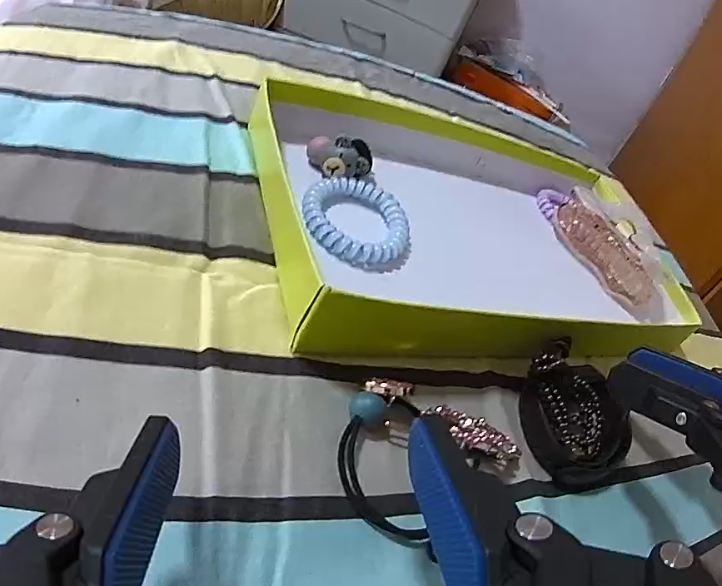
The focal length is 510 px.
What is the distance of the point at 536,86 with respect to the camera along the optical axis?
1338 mm

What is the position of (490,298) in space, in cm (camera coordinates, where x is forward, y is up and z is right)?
(24.9, -0.3, 6.5)

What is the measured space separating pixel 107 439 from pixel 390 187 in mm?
199

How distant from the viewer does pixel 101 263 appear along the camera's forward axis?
16.9cm

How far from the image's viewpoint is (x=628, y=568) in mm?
73

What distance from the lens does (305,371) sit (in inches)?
7.01

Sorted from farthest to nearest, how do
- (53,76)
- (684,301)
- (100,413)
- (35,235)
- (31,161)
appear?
1. (684,301)
2. (53,76)
3. (31,161)
4. (35,235)
5. (100,413)

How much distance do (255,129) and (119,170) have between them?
0.070 m

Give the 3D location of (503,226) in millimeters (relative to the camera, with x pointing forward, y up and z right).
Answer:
(303, 40, 87)

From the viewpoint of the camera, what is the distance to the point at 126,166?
209 millimetres

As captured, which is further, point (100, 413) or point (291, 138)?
point (291, 138)

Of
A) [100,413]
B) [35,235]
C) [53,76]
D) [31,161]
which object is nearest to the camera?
[100,413]

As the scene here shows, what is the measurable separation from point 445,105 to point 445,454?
36.7 centimetres

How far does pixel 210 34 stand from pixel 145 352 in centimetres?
28.4

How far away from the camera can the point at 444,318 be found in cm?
18.1

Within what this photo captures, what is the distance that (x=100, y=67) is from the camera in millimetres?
255

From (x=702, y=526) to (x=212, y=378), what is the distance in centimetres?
26.5

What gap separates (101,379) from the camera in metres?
0.142

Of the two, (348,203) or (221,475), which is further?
(348,203)

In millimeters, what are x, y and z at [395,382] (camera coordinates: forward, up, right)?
(180, -32, 13)

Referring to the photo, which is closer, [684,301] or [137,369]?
[137,369]

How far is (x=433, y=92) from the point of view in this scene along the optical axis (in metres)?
0.422

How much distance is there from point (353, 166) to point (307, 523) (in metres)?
0.170
